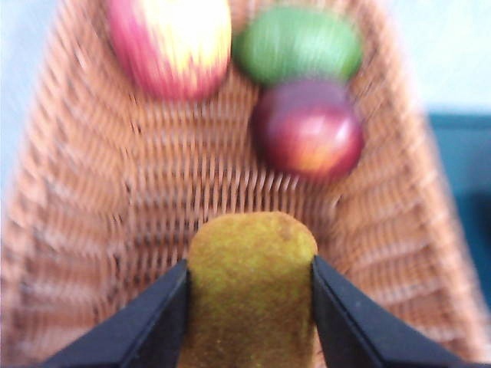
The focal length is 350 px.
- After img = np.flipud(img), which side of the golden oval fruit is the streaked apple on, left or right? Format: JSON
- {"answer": "left"}
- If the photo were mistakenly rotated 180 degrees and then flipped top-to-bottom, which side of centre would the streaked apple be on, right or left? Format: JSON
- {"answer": "right"}
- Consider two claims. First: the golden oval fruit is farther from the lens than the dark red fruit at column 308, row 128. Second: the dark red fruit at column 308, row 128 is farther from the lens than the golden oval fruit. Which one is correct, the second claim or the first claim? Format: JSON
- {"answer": "the second claim"}
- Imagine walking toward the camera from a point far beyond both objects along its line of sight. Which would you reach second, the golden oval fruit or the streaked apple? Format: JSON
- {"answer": "the golden oval fruit"}
